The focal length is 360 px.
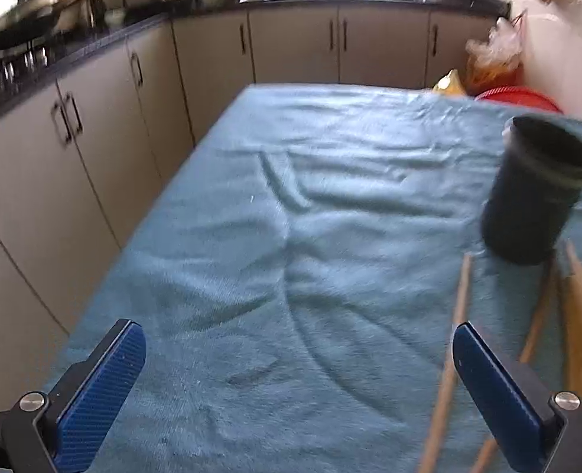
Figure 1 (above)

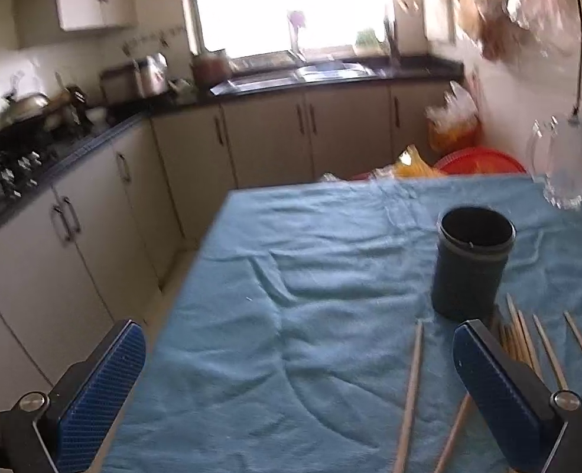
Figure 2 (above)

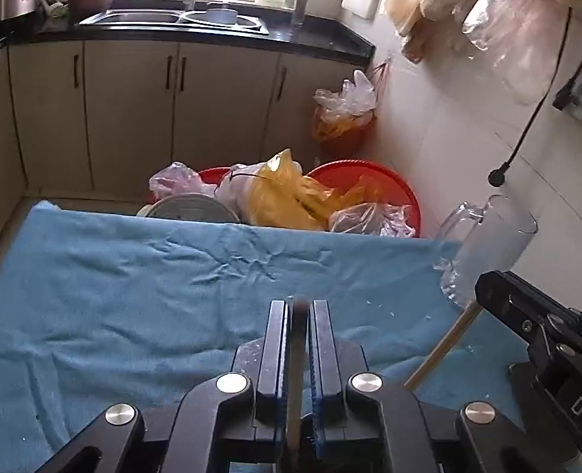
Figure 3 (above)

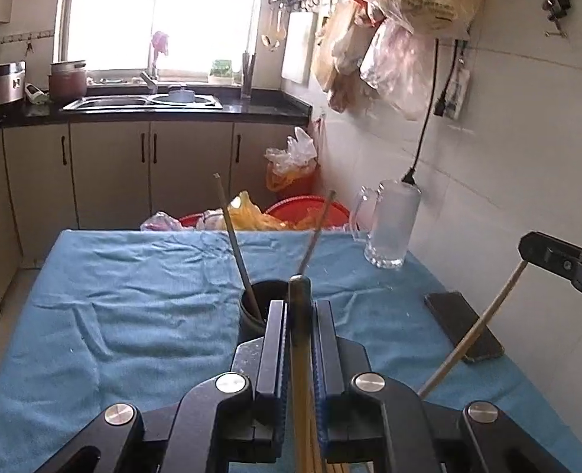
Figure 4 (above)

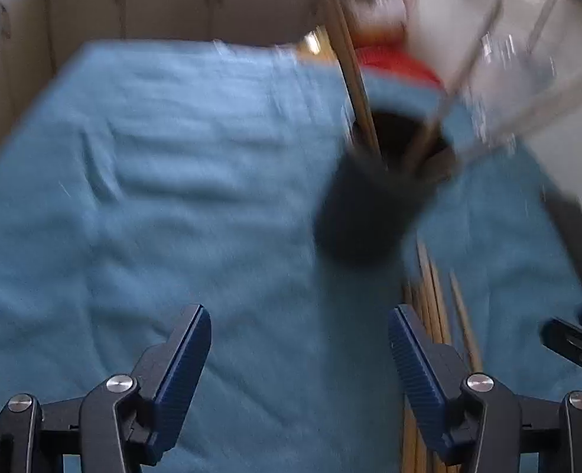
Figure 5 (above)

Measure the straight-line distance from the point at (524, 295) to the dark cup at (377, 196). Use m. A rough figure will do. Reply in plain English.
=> About 0.20 m.
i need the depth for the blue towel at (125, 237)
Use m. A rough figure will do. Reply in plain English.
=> Roughly 0.25 m.
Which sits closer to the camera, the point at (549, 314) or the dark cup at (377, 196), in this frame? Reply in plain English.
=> The dark cup at (377, 196) is nearer the lens.
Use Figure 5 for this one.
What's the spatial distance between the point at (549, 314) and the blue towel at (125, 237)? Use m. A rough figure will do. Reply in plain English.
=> About 0.38 m apart.
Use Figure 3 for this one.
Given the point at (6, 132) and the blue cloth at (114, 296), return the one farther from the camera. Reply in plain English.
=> The farther one is the point at (6, 132).
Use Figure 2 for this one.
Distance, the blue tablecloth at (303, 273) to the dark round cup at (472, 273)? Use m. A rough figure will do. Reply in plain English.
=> Around 0.21 m.
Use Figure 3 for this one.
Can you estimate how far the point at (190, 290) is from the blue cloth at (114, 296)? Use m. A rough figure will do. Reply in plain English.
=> 0.09 m or so.
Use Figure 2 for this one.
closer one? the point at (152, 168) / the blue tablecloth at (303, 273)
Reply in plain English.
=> The blue tablecloth at (303, 273) is closer.
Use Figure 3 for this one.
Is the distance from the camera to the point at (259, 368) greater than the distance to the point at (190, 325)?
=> No.
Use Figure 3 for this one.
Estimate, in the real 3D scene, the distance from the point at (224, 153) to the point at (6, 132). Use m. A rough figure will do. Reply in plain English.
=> My estimate is 0.95 m.
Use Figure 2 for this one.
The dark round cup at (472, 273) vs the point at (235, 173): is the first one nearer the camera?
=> Yes.
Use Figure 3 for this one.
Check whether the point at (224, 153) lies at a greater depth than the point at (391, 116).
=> Yes.
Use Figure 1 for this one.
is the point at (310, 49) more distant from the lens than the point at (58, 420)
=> Yes.
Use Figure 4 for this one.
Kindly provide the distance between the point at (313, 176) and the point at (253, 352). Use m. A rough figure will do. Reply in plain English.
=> About 1.44 m, straight-line.
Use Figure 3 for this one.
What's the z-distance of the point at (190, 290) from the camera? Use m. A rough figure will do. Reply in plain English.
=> Roughly 0.40 m.
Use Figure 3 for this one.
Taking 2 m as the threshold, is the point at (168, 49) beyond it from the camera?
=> No.
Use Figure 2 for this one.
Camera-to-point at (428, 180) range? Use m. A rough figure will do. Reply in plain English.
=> About 0.65 m.
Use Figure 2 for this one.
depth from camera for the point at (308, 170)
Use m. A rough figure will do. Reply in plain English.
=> It's 1.64 m away.
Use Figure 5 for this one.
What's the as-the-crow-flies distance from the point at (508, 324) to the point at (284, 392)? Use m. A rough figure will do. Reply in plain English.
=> Around 0.20 m, point to point.
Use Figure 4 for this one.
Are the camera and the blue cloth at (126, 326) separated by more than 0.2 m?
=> Yes.
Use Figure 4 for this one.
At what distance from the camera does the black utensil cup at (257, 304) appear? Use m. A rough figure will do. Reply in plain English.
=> Maybe 0.40 m.
